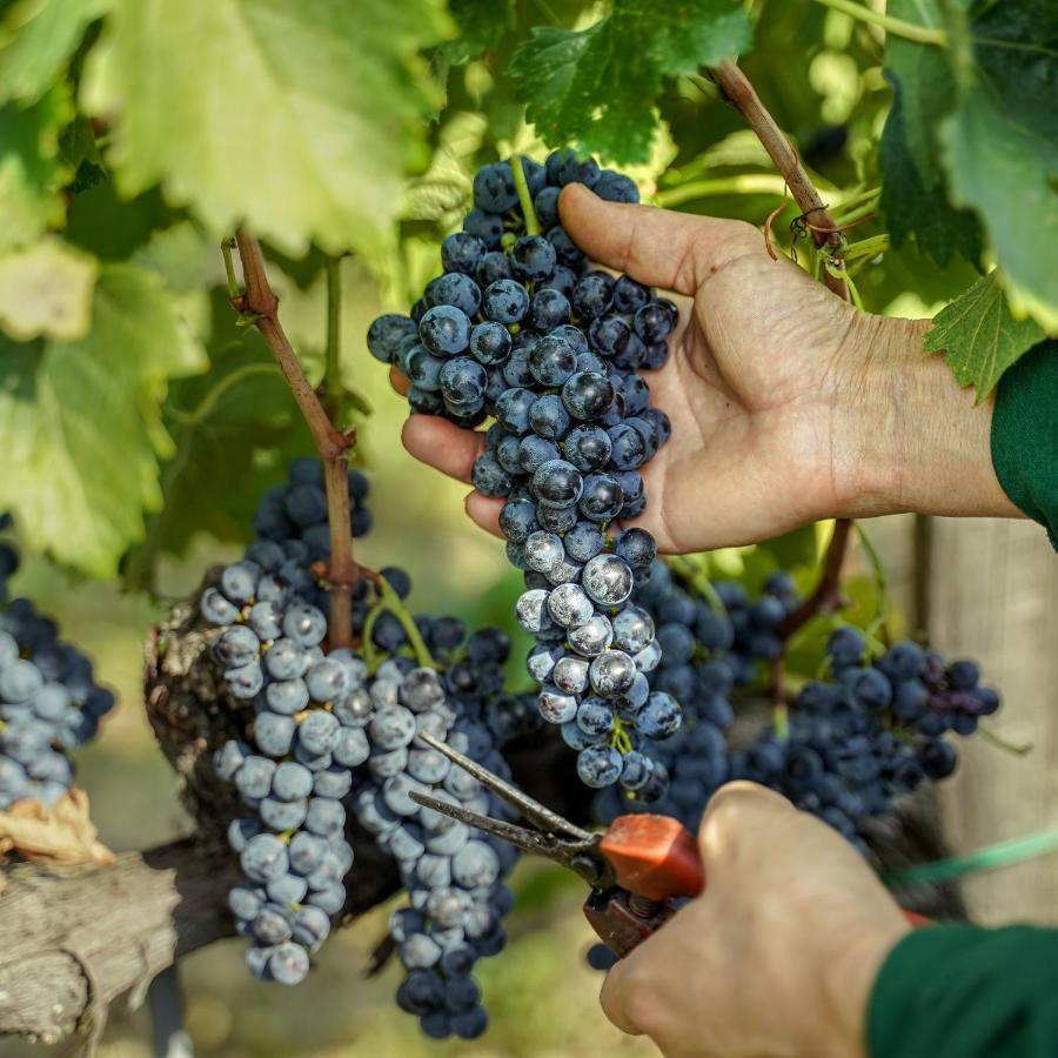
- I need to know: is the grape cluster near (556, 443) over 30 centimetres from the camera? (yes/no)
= yes
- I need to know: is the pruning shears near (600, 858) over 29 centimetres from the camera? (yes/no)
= yes
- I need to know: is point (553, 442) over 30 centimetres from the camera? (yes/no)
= yes
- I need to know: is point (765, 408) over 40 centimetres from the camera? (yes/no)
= yes
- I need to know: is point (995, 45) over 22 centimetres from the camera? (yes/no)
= yes
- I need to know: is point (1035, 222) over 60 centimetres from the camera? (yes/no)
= no
